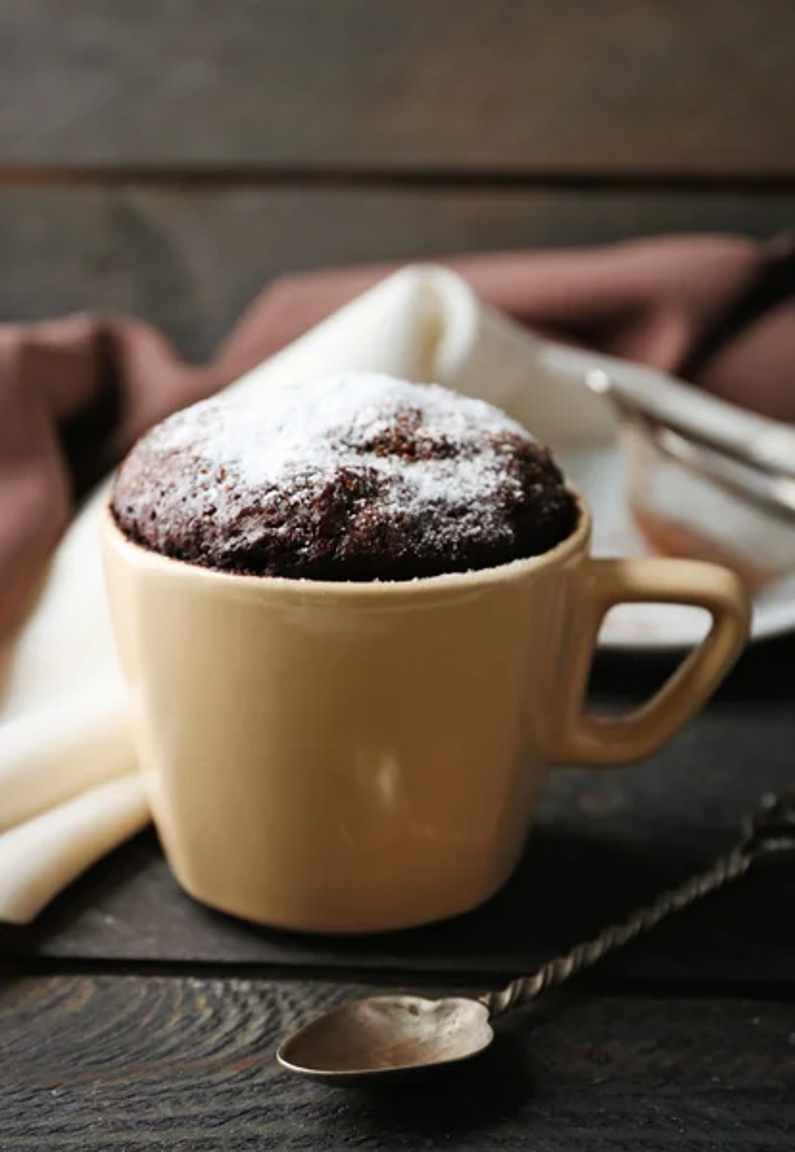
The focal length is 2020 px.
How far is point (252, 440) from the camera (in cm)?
36.1
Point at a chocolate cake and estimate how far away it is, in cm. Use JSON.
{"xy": [342, 482], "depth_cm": 34.9}
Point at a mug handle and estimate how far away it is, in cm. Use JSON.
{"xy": [678, 686], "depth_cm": 38.8}
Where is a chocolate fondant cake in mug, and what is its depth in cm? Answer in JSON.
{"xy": [369, 646], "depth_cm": 34.1}
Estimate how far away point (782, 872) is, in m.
0.39
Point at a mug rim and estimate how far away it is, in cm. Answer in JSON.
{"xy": [348, 584], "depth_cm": 33.9}
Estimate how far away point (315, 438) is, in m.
0.36
